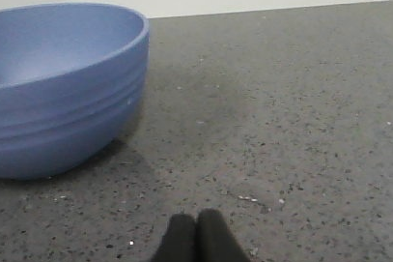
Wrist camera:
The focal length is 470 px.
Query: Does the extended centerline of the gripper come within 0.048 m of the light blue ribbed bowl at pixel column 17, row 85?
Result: No.
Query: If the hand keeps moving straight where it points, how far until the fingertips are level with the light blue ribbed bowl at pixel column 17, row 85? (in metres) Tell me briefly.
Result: About 0.098 m, forward only.
